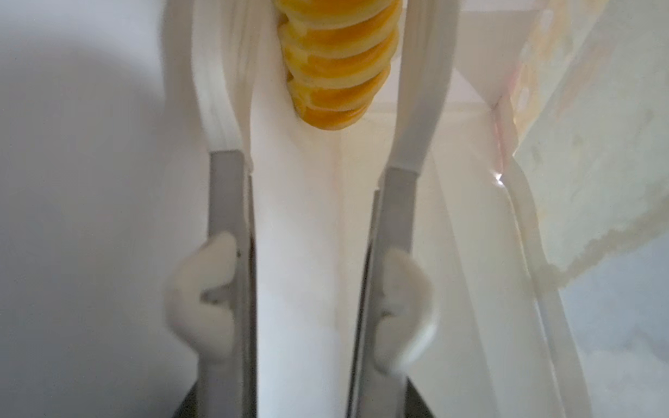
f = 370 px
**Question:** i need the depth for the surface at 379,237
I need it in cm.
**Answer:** 7.4

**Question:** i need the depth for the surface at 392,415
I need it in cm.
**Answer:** 7.1

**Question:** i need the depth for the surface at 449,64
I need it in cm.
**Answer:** 7.9

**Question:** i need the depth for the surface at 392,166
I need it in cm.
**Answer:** 7.7

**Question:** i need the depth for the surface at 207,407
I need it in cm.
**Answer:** 6.5

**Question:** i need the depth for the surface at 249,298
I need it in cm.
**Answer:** 7.3

